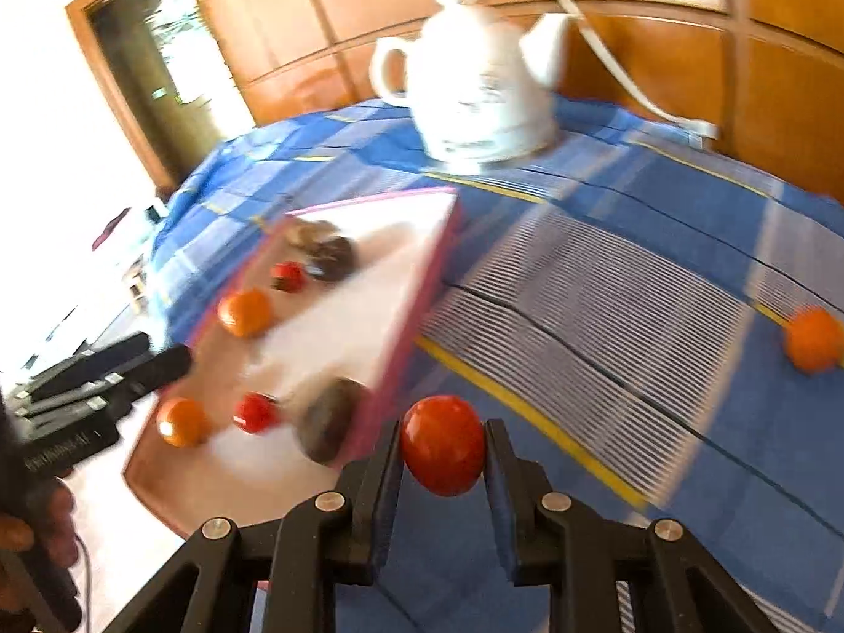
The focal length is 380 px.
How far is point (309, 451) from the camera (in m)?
0.17
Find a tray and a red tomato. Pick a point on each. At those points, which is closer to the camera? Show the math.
Tray: pixel (424, 281), depth ≈ 23.5 cm
Red tomato: pixel (443, 444), depth ≈ 10.3 cm
Comparison: 10.3 < 23.5
Answer: red tomato
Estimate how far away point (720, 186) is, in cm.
26.3
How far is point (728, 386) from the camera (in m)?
0.16
